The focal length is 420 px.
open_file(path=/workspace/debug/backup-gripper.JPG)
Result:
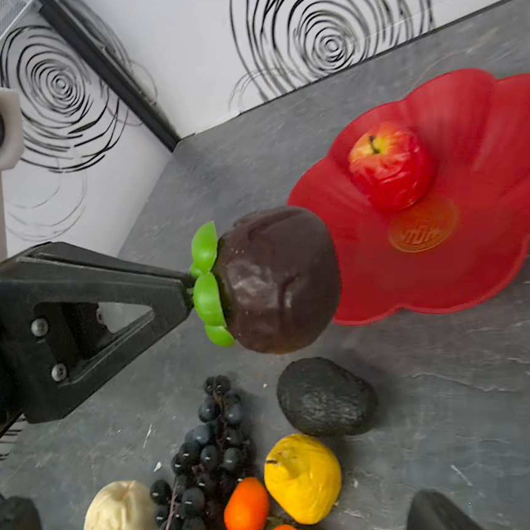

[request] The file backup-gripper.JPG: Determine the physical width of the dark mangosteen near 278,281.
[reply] Around 0.048m.
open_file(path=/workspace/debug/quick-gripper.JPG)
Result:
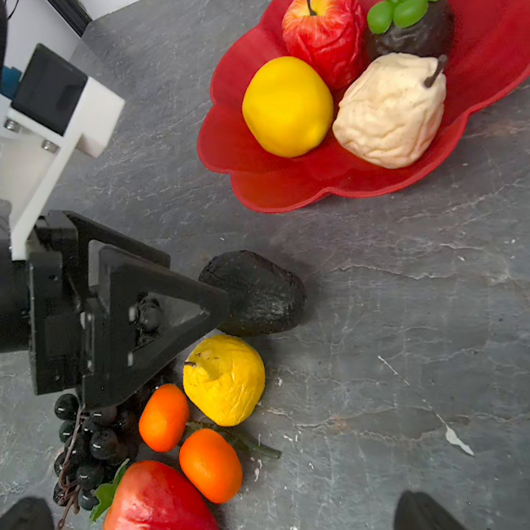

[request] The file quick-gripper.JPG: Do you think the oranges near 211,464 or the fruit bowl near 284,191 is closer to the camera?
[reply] The oranges.
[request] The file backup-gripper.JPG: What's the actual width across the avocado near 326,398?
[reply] Around 0.072m.
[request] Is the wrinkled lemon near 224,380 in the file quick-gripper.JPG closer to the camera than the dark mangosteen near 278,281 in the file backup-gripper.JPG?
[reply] No.
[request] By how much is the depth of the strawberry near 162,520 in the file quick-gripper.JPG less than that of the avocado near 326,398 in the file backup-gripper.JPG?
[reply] 0.053m.
